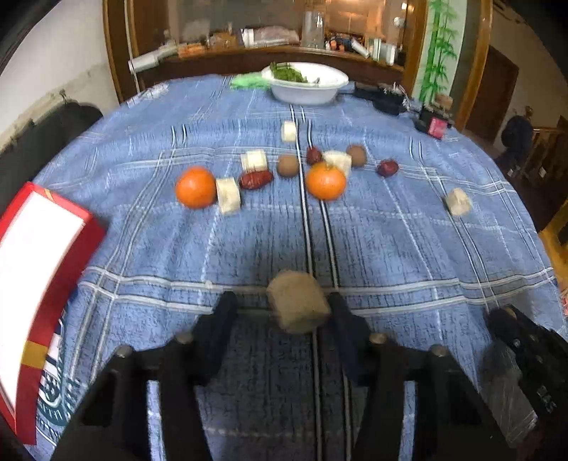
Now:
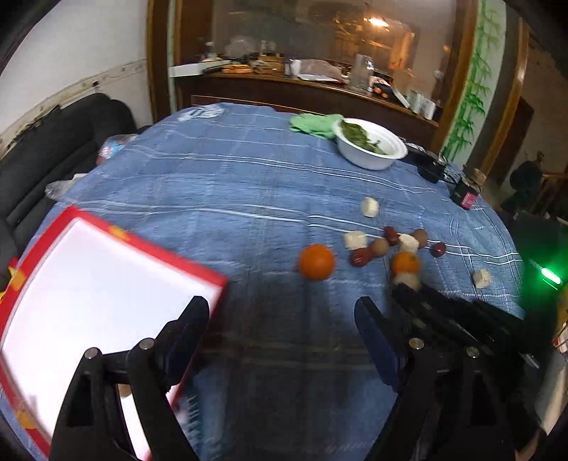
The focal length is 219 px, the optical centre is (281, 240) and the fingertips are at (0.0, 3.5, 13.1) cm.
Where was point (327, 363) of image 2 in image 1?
[193, 299]
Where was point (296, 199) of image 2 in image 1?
[208, 139]
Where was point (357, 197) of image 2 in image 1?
[277, 126]
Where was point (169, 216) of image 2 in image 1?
[95, 180]
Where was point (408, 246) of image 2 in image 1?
[332, 161]
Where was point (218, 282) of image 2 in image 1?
[85, 215]
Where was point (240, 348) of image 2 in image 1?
[107, 283]
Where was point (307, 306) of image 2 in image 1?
[182, 236]
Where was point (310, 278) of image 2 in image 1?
[189, 206]
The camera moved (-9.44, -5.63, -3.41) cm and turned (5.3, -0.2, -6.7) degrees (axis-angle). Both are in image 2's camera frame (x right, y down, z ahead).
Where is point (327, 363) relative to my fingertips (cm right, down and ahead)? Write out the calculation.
Same point in image 1: (193, 299)
Lens distortion: too large to triangulate
Depth ~ 15.0 cm
Right of the camera ~ 3.6 cm
Down from the camera ~ 9.7 cm
From the fingertips = (right, down, depth) - fingertips = (3.6, 9.7, 15.0) - (0.0, 3.5, 13.1) = (3.6, 6.2, 1.9) cm
Is that point where the fingertips would close? no
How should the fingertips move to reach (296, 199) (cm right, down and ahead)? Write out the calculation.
Same point in image 1: (208, 139)
Lens distortion: too large to triangulate
Depth ~ 27.7 cm
Right of the camera = (x - centre x) * depth / focal length = (296 - 281) * 27.7 / 219 = 1.9 cm
Down from the camera = (y - centre y) * depth / focal length = (199 - 240) * 27.7 / 219 = -5.2 cm
From the fingertips = (right, down, depth) - fingertips = (1.9, -5.2, 27.7) - (0.0, 3.5, 13.1) = (1.9, -8.7, 14.6) cm
Is that point where the fingertips would close? no
